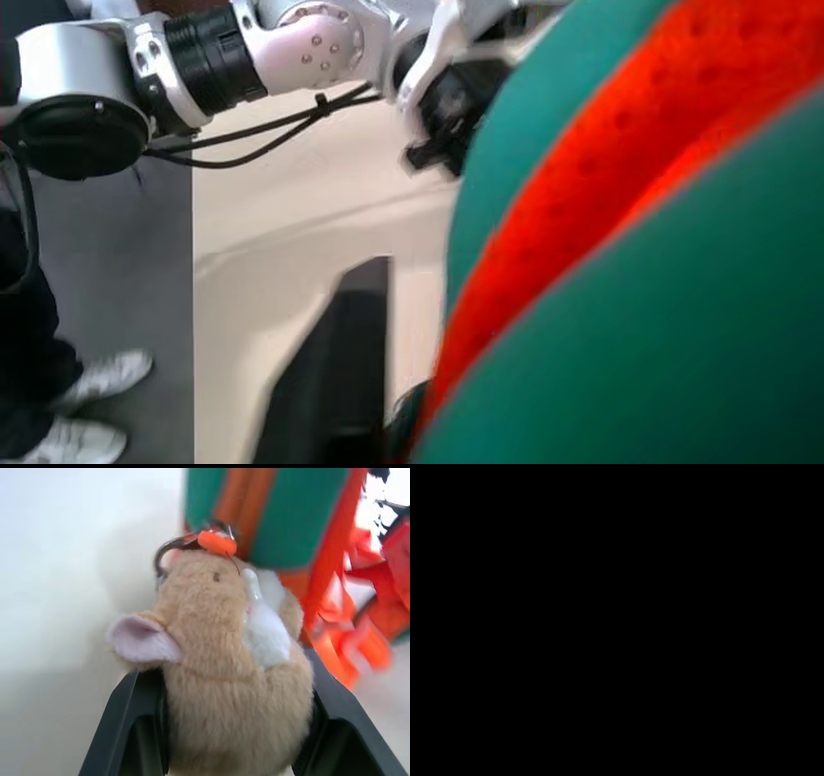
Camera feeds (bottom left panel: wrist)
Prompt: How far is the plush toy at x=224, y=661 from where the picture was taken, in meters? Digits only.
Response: 0.062

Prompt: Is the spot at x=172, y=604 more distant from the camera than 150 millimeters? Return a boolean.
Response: False

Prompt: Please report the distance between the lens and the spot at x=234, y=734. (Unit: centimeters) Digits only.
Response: 6.2

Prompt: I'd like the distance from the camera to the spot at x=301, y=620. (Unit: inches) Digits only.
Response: 3.1

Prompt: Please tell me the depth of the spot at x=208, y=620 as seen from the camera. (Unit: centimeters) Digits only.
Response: 6.6

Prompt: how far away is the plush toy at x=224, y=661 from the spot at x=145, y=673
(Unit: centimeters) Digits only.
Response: 2.2

